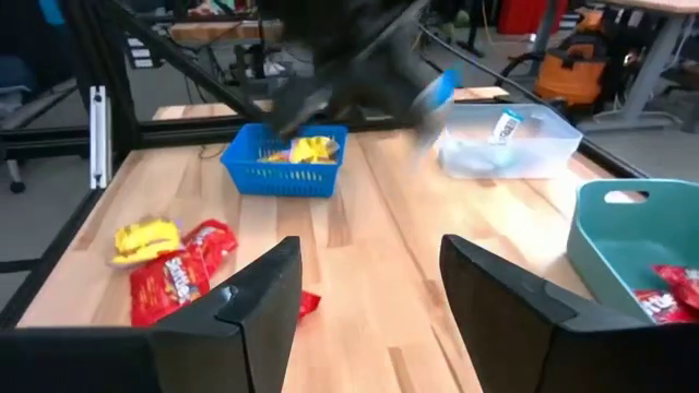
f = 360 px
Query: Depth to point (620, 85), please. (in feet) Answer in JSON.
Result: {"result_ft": 9.0}
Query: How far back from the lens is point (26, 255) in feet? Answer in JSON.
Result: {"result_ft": 4.9}
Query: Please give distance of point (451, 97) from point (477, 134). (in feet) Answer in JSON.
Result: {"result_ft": 1.1}
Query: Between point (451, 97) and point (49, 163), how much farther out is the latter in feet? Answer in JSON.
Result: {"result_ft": 6.0}
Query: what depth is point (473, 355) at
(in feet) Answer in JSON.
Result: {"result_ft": 0.3}
